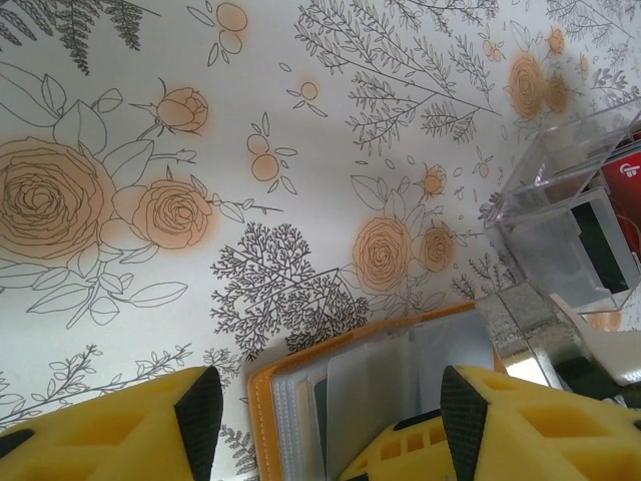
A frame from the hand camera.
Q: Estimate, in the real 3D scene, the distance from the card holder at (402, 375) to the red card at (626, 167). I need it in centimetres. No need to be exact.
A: 18 centimetres
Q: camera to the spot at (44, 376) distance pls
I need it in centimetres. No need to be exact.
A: 13 centimetres
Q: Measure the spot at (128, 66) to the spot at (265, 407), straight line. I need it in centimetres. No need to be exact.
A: 14 centimetres
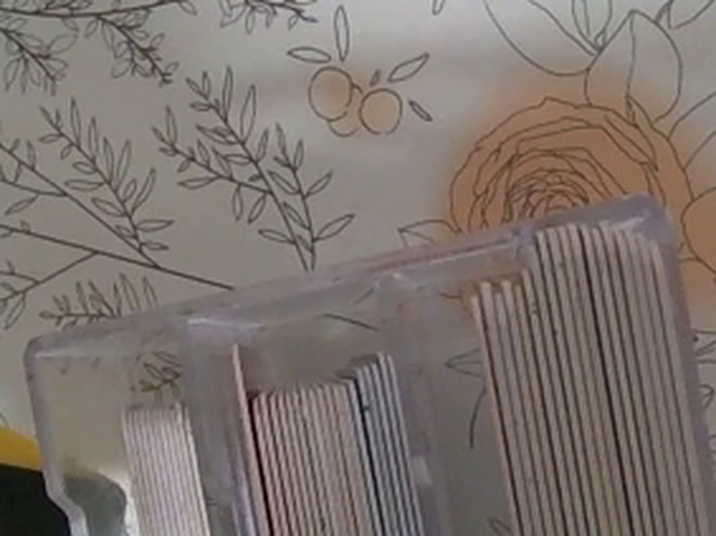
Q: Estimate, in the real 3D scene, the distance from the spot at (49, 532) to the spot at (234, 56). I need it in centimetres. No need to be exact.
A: 9 centimetres
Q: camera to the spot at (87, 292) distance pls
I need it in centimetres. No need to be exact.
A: 21 centimetres
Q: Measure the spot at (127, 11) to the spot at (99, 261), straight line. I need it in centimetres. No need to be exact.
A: 5 centimetres
